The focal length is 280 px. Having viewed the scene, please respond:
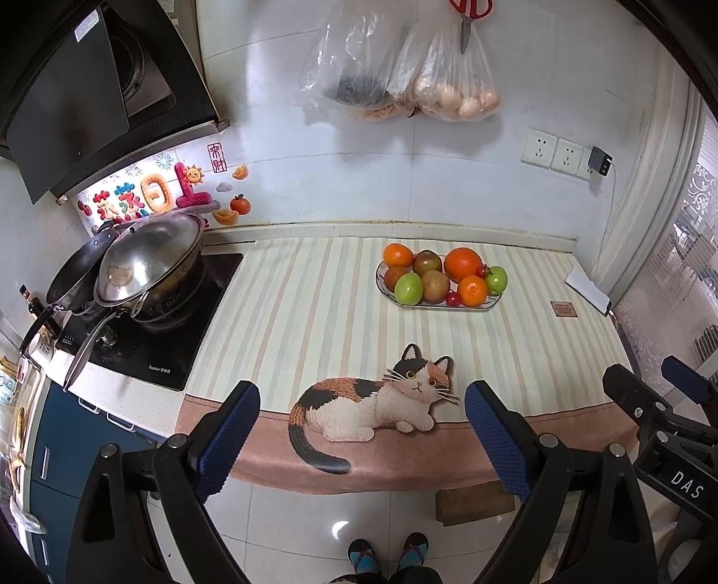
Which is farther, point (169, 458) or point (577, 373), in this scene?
point (577, 373)

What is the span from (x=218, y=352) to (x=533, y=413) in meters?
0.61

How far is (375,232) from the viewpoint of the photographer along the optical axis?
0.71m

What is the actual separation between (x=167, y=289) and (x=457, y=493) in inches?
41.53

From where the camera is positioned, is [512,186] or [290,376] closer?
[290,376]

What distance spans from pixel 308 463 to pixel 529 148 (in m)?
0.78

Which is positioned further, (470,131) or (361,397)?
(470,131)

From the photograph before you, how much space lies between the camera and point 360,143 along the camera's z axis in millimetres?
537

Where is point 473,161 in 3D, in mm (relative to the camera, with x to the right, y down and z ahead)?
(262, -334, 541)

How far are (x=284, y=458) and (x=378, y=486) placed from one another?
0.523ft

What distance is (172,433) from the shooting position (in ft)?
1.25

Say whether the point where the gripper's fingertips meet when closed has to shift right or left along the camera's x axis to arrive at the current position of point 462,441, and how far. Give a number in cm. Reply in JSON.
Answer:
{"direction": "right", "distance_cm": 16.0}

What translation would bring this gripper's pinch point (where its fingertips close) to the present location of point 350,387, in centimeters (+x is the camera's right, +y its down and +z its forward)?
(-1.7, 10.3, 32.1)

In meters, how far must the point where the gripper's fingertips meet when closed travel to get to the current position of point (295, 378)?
0.36

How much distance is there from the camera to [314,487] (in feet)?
1.39

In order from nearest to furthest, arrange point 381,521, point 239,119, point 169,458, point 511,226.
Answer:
point 169,458 → point 239,119 → point 511,226 → point 381,521

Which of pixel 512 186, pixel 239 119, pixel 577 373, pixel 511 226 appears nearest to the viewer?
pixel 577 373

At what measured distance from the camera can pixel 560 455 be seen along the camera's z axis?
60mm

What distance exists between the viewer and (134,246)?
0.42 meters

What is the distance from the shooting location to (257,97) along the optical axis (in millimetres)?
441

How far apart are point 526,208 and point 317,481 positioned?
31.06 inches

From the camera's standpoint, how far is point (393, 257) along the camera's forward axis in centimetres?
56.5

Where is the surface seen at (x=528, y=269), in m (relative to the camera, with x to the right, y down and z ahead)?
(0.444, -0.095, 0.632)

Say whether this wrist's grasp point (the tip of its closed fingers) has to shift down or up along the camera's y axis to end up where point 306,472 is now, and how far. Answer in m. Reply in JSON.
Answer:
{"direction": "down", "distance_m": 0.225}

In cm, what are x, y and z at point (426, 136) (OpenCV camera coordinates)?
(14.2, -36.8, 51.0)

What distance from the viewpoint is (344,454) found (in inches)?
14.76

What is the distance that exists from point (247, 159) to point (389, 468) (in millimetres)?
704
